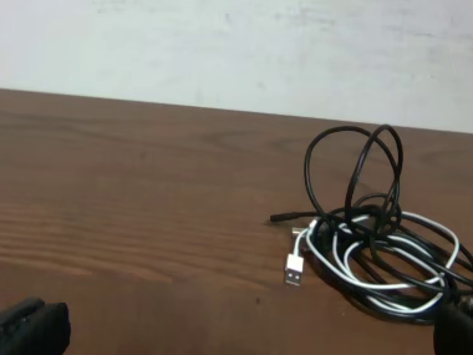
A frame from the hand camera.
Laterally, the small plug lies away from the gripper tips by 1.3 inches right.
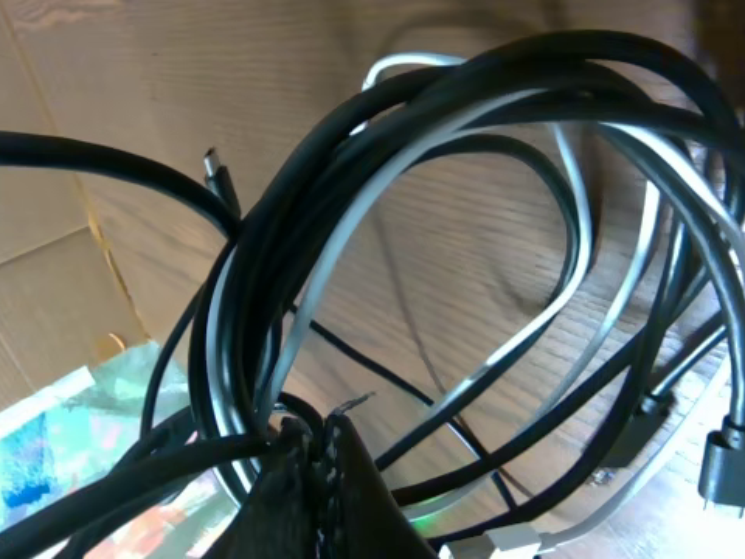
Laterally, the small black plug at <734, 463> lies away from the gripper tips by 4.3 inches right.
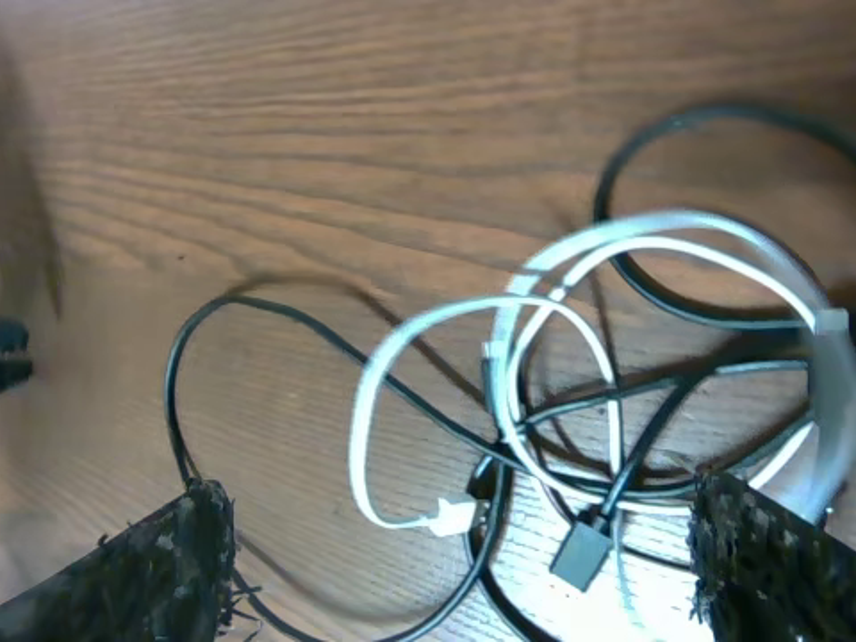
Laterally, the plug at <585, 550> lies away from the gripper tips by 1.8 inches right.
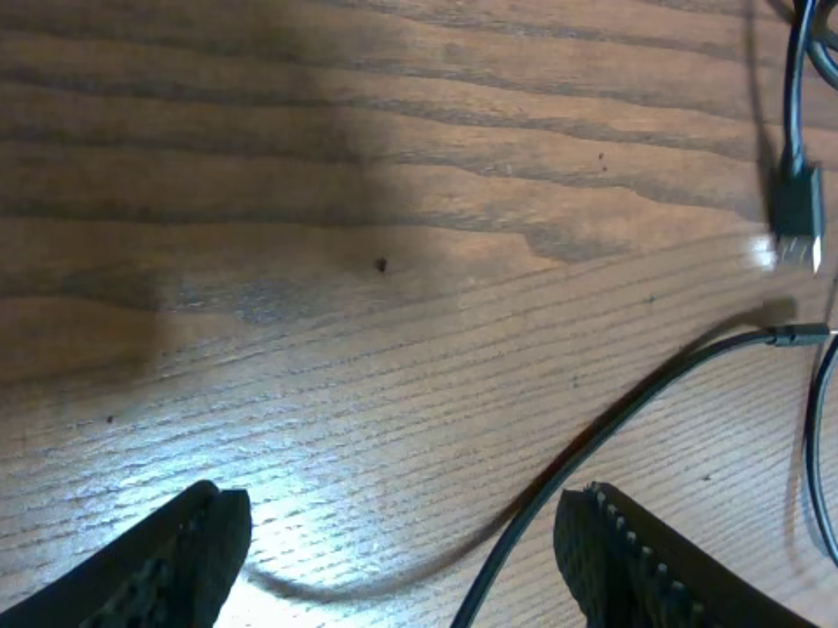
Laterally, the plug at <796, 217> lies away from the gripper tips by 5.7 inches right.
